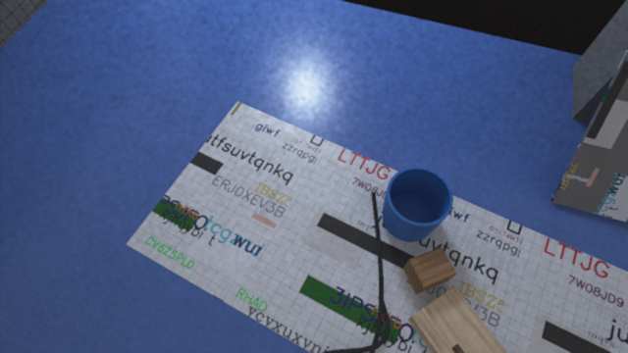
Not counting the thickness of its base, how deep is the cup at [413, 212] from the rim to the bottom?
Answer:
52 millimeters
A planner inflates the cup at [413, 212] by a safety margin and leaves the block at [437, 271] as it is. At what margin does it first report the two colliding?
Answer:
17 millimeters
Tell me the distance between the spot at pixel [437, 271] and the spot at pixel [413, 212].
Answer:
76 millimeters
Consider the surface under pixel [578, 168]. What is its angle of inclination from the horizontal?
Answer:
51°
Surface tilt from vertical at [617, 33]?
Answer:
0°
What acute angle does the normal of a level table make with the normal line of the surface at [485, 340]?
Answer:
0°
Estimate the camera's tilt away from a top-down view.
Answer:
28°
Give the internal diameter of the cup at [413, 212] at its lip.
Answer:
56 millimeters
